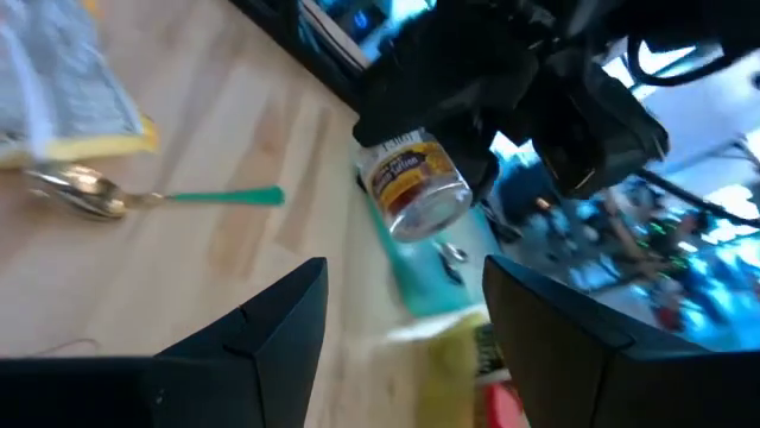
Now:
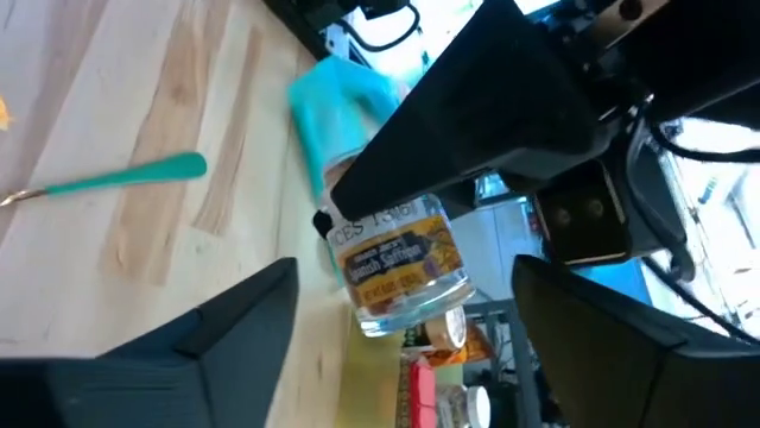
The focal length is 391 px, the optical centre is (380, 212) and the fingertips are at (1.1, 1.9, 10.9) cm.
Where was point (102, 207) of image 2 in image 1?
[208, 218]
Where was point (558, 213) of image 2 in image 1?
[557, 152]
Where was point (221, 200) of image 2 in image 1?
[297, 226]
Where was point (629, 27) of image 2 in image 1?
out of view
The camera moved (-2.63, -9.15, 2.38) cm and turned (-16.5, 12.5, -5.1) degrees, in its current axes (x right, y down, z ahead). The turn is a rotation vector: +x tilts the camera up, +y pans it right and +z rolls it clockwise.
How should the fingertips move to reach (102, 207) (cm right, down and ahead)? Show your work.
Same point in image 1: (208, 218)
Lens distortion: small
With the camera's turn undone = (208, 218) rotated by (16.5, -12.5, 5.1) degrees = (87, 72)
Parallax in y = 72 − 207 = -135 px
Pixels from centre = 72 − 212 = -140 px
Depth = (focal length × move down − pixels from centre × move ahead) / parallax = (391 × (-9.15) − (-140) × 2.38) / (-135) = (-3577.65 − (-333.2)) / (-135) = -3244.45 / (-135) = 24.0 cm
Right of the camera ≈ -17.3 cm
Down from the camera ≈ -0.3 cm
From the fingertips = (right, down, depth) − fingertips = (-17.3, -0.3, 24.0) − (1.1, 1.9, 10.9) = (-18.4, -2.2, 13.1) cm
Between the fingers? no
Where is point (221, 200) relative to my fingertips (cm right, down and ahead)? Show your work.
Same point in image 1: (297, 226)
Lens distortion: small
With the camera's turn undone = (297, 226) rotated by (16.5, -12.5, 5.1) degrees = (201, 95)
Parallax in y = 95 − 200 = -105 px
Pixels from centre = 95 − 212 = -117 px
Depth = (focal length × move down − pixels from centre × move ahead) / parallax = (391 × (-9.15) − (-117) × 2.38) / (-105) = (-3577.65 − (-278.46)) / (-105) = -3299.19 / (-105) = 31.4 cm
Right of the camera = (x − centre x) × depth / focal length = (221 − 380) × 31.4 / 391 = -12.8 cm
Down from the camera = (y − centre y) × depth / focal length = (200 − 212) × 31.4 / 391 = -1.0 cm
From the fingertips = (right, down, depth) − fingertips = (-12.8, -1.0, 31.4) − (1.1, 1.9, 10.9) = (-13.9, -2.9, 20.5) cm
Between the fingers? no
